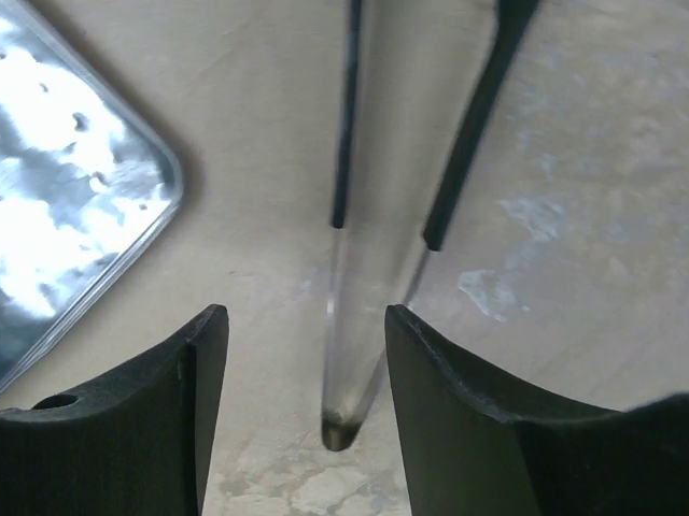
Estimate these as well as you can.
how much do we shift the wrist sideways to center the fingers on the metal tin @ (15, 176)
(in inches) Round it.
5 inches to the left.
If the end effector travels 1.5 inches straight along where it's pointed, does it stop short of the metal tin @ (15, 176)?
Yes.
